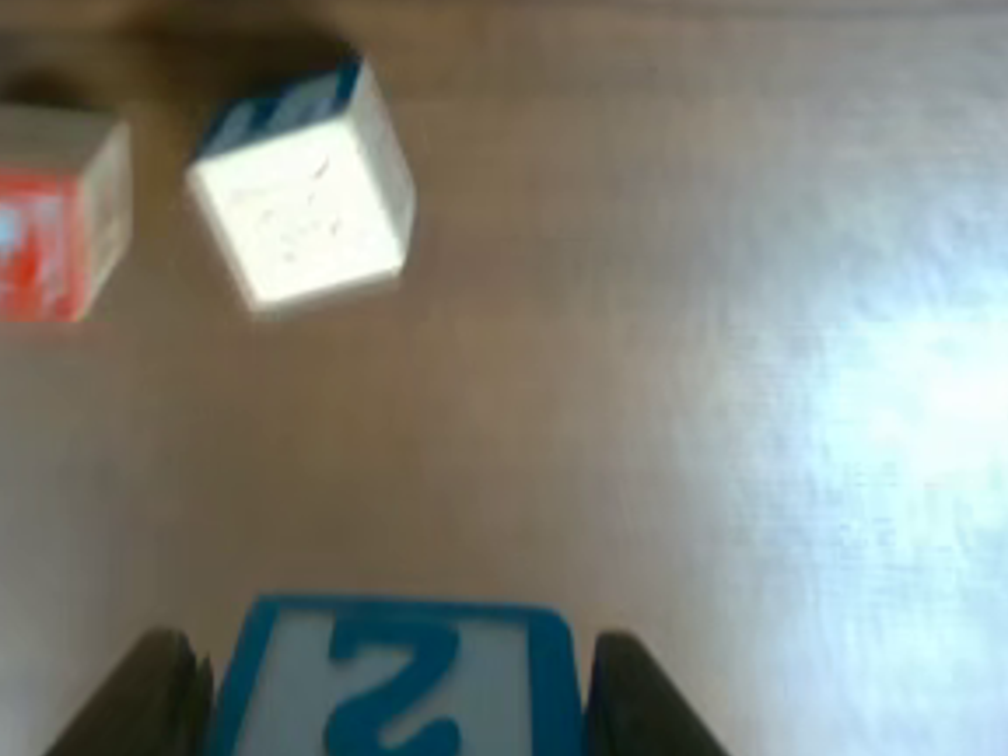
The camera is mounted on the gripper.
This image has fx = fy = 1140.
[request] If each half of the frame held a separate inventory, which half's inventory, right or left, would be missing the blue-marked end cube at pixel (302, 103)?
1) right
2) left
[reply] 1) right
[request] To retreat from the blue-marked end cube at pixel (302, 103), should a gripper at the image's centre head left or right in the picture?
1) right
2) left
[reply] 1) right
